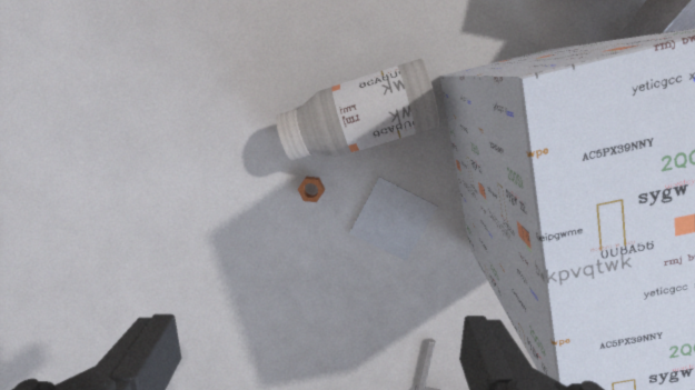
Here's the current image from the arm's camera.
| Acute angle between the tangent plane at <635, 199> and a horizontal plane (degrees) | 0 |
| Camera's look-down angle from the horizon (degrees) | 75 |
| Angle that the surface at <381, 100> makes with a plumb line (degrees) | 75 |
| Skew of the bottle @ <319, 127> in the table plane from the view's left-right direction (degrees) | 17 |
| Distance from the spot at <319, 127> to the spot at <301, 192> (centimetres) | 6.0 |
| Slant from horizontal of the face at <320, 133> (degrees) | 24 |
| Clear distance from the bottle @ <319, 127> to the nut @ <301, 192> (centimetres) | 1.8 |
